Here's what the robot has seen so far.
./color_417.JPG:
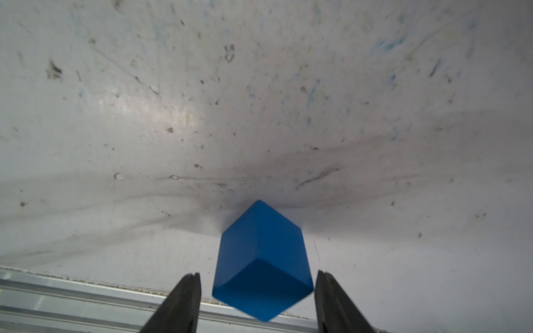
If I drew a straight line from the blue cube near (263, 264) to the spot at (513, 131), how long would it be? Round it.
0.11 m
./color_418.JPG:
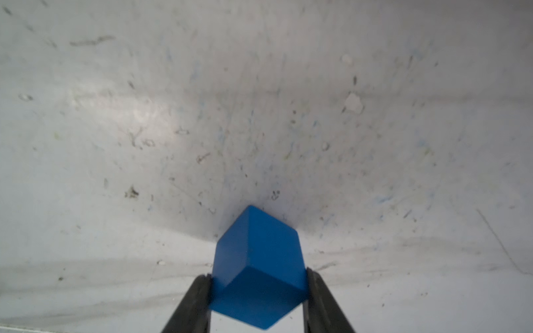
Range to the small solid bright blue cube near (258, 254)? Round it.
0.08 m
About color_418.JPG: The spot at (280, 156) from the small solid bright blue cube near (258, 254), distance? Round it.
0.04 m
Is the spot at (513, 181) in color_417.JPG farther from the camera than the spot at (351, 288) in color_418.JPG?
no
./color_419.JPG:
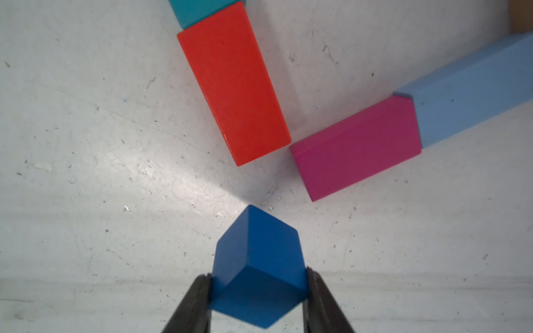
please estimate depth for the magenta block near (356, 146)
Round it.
0.11 m
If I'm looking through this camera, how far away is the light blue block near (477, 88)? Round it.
0.11 m
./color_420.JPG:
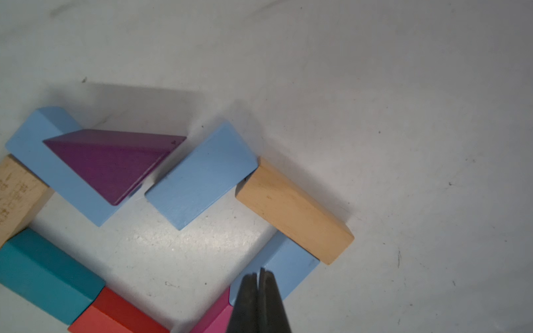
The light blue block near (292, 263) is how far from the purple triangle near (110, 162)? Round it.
0.11 m
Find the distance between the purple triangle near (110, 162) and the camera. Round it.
0.10 m
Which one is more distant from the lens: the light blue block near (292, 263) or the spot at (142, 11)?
the light blue block near (292, 263)
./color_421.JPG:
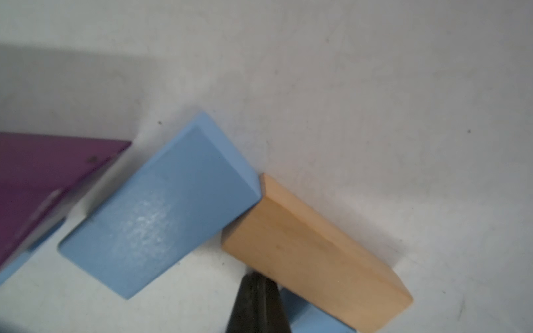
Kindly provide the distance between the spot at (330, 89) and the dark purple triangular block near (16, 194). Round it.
0.08 m
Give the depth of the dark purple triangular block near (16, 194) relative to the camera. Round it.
0.04 m
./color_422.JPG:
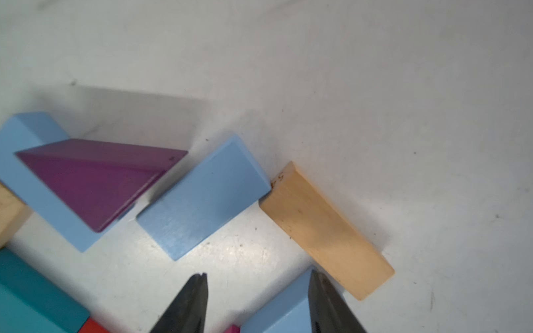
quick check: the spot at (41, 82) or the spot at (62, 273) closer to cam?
the spot at (41, 82)
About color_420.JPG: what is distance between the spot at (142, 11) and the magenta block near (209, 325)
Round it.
0.18 m
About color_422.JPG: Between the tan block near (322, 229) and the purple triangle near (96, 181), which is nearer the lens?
the purple triangle
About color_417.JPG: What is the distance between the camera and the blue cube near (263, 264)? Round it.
0.08 m
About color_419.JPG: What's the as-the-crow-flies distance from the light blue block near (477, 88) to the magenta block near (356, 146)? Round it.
0.06 m
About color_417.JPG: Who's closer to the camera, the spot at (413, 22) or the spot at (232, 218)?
the spot at (413, 22)
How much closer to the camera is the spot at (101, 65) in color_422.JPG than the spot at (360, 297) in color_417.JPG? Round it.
0.05 m
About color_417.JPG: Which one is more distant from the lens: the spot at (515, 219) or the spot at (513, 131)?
the spot at (515, 219)
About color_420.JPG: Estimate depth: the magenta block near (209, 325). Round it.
0.15 m
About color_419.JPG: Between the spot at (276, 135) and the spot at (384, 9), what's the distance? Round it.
0.07 m
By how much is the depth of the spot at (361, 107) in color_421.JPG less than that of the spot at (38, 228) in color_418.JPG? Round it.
0.02 m
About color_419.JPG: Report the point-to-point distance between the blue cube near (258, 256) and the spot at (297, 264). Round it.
0.02 m
